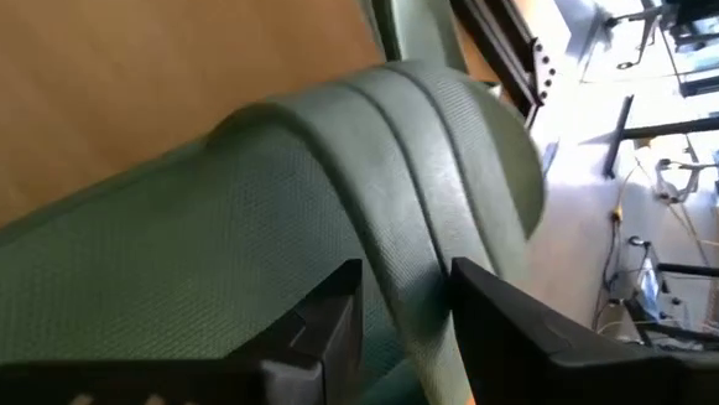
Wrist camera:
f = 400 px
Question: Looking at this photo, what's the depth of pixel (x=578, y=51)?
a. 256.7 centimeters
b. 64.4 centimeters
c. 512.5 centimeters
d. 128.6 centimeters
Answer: a

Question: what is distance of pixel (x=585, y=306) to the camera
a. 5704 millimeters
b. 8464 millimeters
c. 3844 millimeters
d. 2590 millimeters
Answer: d

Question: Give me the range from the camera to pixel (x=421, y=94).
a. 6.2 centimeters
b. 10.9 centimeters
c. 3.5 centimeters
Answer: b

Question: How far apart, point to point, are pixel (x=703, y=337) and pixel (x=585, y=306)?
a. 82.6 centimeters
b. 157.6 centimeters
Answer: a

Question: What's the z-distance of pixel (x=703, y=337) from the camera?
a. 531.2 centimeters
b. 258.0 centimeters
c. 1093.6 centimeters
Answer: b

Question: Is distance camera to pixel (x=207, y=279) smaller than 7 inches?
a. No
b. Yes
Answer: b

